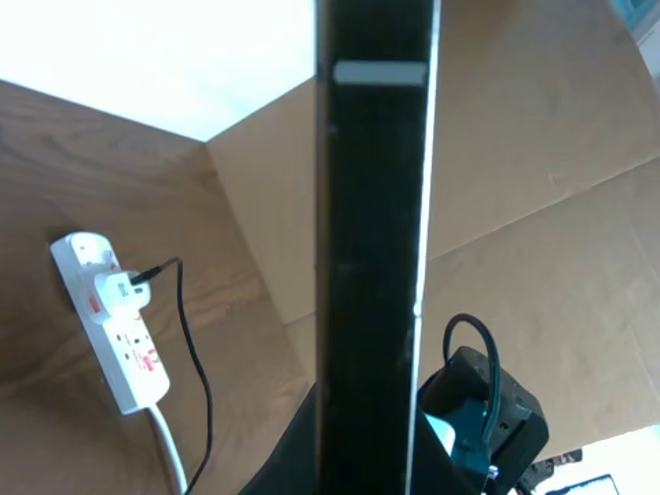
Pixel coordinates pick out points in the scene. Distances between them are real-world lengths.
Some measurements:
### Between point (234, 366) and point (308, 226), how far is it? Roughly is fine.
roughly 30 cm

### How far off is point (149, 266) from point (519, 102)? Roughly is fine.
roughly 63 cm

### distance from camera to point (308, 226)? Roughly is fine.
roughly 87 cm

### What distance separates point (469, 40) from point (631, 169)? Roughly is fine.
roughly 34 cm

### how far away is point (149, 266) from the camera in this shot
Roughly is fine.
roughly 63 cm

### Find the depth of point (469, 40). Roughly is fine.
roughly 74 cm

